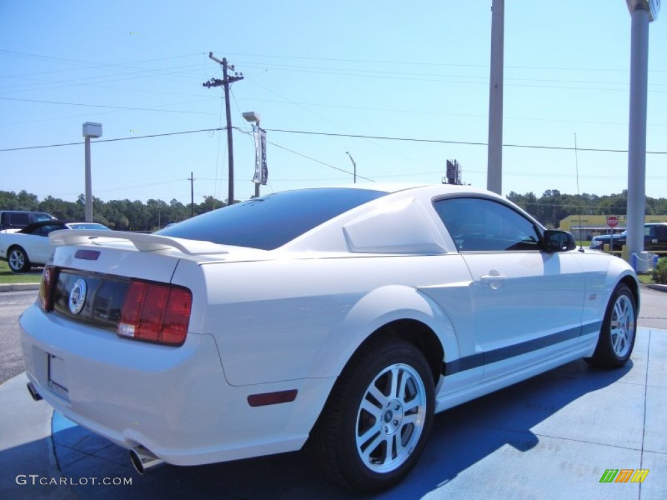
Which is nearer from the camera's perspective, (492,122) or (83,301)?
(83,301)

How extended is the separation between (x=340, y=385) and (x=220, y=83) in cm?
2982

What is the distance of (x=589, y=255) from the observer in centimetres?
450

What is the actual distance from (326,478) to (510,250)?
1997 mm

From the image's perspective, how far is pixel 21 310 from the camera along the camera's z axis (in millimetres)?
8523

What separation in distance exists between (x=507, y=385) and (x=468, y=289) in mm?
881

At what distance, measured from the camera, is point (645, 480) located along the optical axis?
2889 mm

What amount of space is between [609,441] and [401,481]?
144cm

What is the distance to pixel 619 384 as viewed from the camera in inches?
179

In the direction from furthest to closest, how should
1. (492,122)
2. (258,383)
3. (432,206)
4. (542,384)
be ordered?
(492,122) → (542,384) → (432,206) → (258,383)

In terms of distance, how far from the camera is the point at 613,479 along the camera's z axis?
291 cm

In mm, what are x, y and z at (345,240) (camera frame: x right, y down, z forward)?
(62, -48, 2816)

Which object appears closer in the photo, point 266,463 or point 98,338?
point 98,338

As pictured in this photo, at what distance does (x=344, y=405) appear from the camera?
2508 mm

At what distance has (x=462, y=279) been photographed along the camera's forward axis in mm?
3178

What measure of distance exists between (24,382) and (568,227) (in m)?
58.9

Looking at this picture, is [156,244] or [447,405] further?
[447,405]

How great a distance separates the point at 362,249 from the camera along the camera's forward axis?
2.84 metres

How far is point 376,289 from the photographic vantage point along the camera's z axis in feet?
8.79

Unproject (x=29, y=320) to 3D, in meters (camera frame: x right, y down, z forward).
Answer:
(-1.65, 0.38, 2.98)

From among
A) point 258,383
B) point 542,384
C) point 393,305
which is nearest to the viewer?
point 258,383

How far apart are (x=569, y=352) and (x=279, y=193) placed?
253 centimetres

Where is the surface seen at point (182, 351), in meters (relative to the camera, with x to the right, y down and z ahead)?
(-0.59, 0.39, 2.14)
